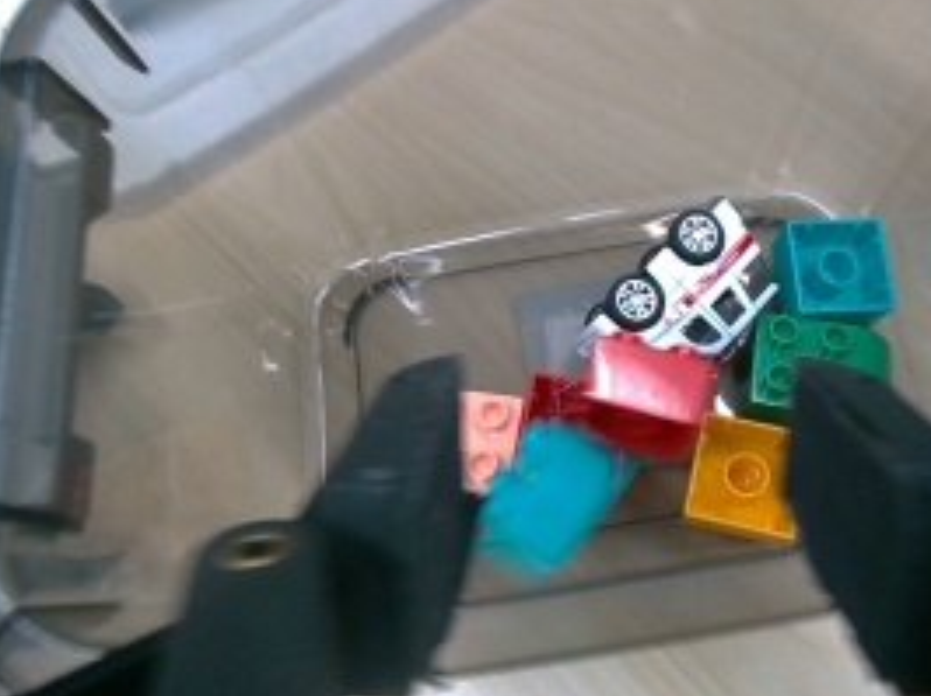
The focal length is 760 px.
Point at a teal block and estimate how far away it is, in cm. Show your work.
Position in the image: (554, 501)
Edges: (502, 568), (591, 438)
Span in the image = √((591 - 502)² + (568 - 438)²) = 158 px
True span ≈ 4.5 cm
Depth = focal length × true span / span in the image = 760 × 4.5 / 158 = 21.6 cm
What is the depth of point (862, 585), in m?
0.080
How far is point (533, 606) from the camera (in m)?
0.114
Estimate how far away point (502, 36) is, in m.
0.315
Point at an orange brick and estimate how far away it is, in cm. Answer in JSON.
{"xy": [740, 477], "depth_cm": 22.3}
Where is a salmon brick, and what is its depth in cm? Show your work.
Position in the image: (491, 438)
Edges: (491, 393), (491, 477)
Span in the image = 477 - 393 = 84 px
True span ≈ 2.6 cm
Depth = focal length × true span / span in the image = 760 × 2.6 / 84 = 23.5 cm
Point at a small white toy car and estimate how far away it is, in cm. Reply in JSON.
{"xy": [687, 295], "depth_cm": 22.5}
